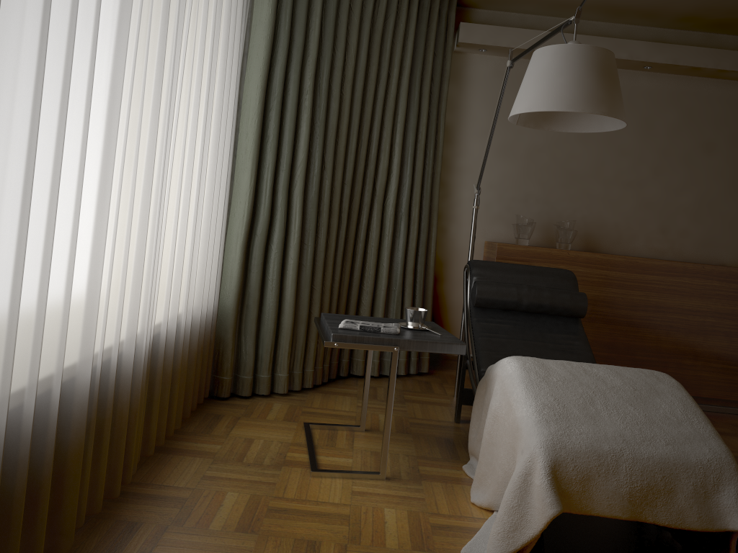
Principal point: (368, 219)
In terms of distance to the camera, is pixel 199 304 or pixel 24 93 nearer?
pixel 24 93

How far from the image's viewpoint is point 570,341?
10.0ft

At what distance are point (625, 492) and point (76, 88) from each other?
1774 mm

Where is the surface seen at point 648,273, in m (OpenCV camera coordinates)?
(1.72, 0.34, 3.91)

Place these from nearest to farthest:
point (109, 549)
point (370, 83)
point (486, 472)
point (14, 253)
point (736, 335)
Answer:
point (14, 253) → point (109, 549) → point (486, 472) → point (370, 83) → point (736, 335)

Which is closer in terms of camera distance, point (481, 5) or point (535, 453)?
point (535, 453)

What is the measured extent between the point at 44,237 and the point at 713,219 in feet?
14.0

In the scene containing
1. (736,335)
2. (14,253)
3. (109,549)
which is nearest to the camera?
(14,253)

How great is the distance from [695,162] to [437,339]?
2.87m

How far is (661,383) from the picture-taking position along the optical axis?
217cm

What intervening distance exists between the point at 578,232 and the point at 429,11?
1.78 meters

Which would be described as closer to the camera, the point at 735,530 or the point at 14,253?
the point at 14,253

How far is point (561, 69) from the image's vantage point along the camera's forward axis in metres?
2.35

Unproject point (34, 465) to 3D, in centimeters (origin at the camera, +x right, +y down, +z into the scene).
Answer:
(-75, 55, 143)

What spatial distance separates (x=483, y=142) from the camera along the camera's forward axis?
435 cm

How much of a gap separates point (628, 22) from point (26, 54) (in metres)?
4.05

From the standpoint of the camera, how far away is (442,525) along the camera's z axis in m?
2.03

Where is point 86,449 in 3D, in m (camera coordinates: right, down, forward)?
(-0.76, 0.62, 1.71)

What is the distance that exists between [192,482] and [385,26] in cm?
266

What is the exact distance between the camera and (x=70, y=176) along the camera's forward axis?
4.76ft

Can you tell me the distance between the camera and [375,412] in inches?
125

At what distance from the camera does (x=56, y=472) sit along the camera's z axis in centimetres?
157

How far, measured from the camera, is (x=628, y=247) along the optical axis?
14.3 ft
